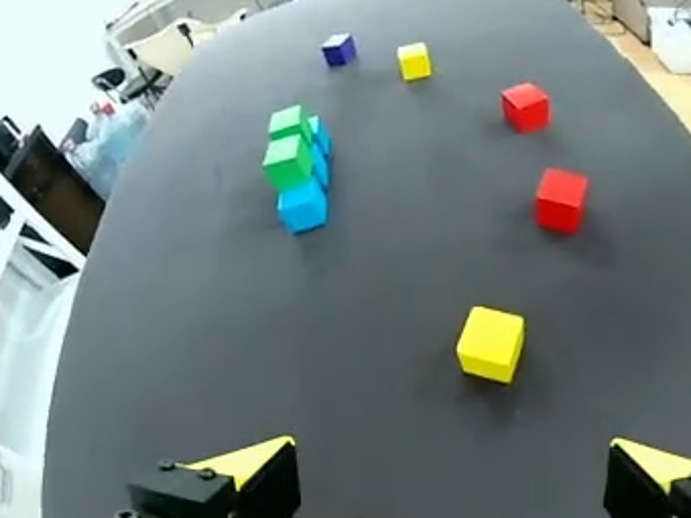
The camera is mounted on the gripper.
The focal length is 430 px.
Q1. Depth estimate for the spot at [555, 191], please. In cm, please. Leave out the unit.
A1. 25.8

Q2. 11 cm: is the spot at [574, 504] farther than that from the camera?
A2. Yep.

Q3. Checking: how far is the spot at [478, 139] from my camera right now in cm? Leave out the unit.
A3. 35.5

